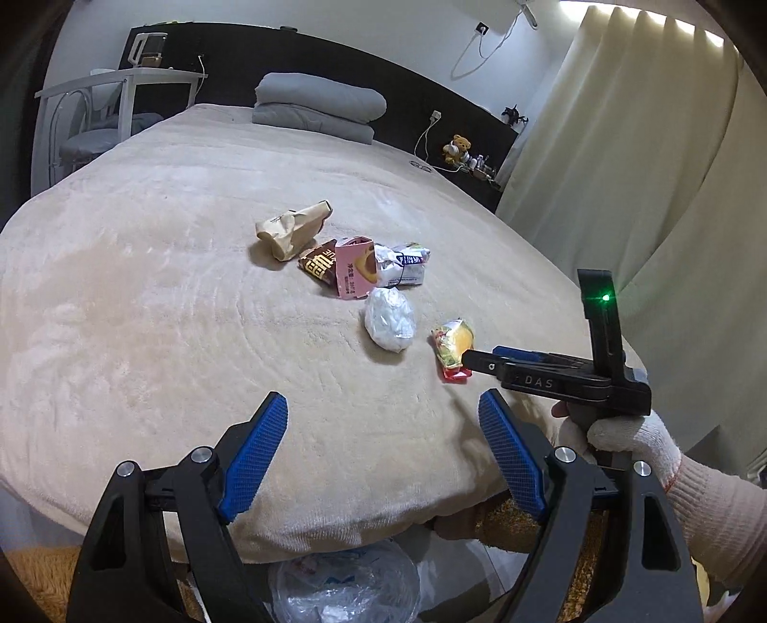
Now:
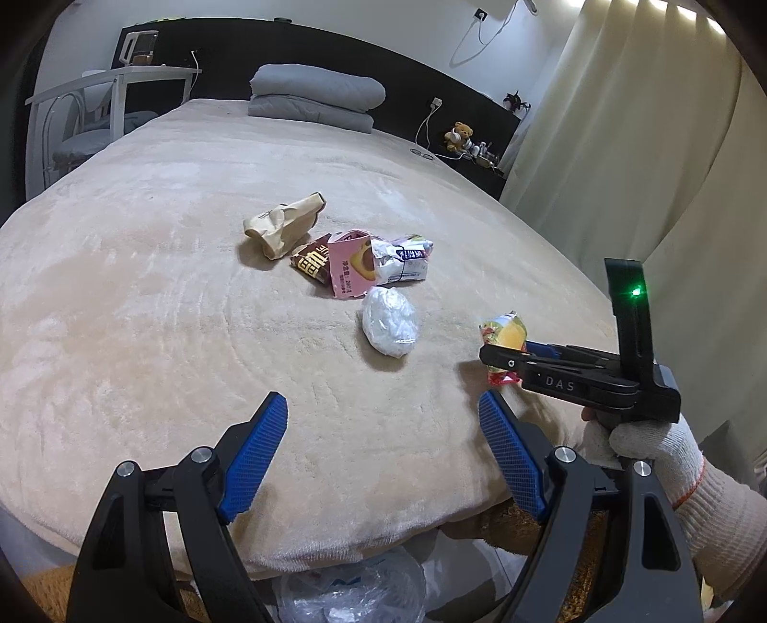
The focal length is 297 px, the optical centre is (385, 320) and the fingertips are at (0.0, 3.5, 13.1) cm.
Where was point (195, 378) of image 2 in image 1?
[211, 363]
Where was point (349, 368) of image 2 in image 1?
[352, 360]
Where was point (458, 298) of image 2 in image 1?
[452, 302]
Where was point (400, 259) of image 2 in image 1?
[400, 264]
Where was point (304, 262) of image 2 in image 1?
[311, 264]
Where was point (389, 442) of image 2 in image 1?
[388, 427]
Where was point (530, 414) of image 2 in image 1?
[522, 411]
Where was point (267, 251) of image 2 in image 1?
[277, 253]
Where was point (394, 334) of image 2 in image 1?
[394, 329]
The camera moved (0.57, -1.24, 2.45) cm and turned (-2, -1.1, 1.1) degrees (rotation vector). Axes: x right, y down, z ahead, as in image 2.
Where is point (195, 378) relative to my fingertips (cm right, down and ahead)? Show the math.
Same point in image 1: (211, 363)
Lens distortion: too large to triangulate
Depth by eye ~ 17.6 cm
Right of the camera ~ -13.4 cm
Down from the camera ~ 4.1 cm
From the fingertips = (right, down, depth) - fingertips = (-13.4, 4.1, 17.6) - (0.0, 3.5, 13.1) = (-13.4, 0.6, 4.5) cm
Between the fingers? no
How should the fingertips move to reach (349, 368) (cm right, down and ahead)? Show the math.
Same point in image 1: (352, 360)
Lens distortion: small
Corrected for the turn = (352, 360) rotated by (2, 1.1, -1.1) degrees = (359, 350)
Parallax in y = 350 - 368 = -18 px
Pixels from centre = 350 - 320 = 30 px
Depth = (focal length * move down - pixels from centre * move ahead) / parallax = (297 * (-1.24) - 30 * 2.45) / (-18) = (-368.28 - 73.5) / (-18) = -441.78 / (-18) = 24.5 cm
Right of the camera = (x - centre x) * depth / focal length = (349 - 385) * 24.5 / 297 = -3.0 cm
Down from the camera = (y - centre y) * depth / focal length = (368 - 320) * 24.5 / 297 = 4.0 cm
From the fingertips = (right, down, depth) - fingertips = (-3.0, 4.0, 24.5) - (0.0, 3.5, 13.1) = (-3.0, 0.5, 11.4) cm
Between the fingers? no
